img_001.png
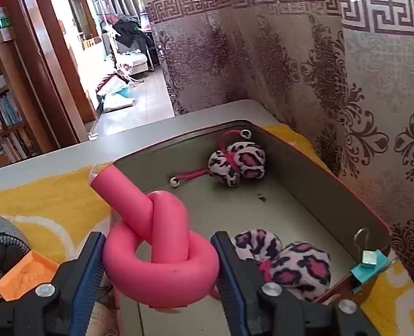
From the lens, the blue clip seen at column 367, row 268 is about 4.9 in away.
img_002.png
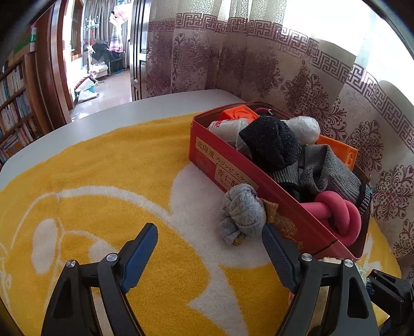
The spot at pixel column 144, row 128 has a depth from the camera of 9.6 in.
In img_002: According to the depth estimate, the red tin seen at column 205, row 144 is 6.9 in from the camera.
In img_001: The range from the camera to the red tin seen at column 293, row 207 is 10.3 in.
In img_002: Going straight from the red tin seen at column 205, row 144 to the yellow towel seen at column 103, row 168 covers 5.7 in.
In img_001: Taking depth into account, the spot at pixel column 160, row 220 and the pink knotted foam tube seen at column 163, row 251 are 0.6 in apart.
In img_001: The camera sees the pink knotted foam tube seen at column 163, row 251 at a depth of 3.9 in.
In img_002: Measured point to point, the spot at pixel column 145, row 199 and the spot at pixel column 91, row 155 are 5.3 in apart.
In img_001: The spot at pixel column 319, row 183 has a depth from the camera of 8.7 in.
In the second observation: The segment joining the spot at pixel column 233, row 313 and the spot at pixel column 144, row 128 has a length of 11.1 in.
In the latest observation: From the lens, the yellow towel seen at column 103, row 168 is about 7.3 in away.
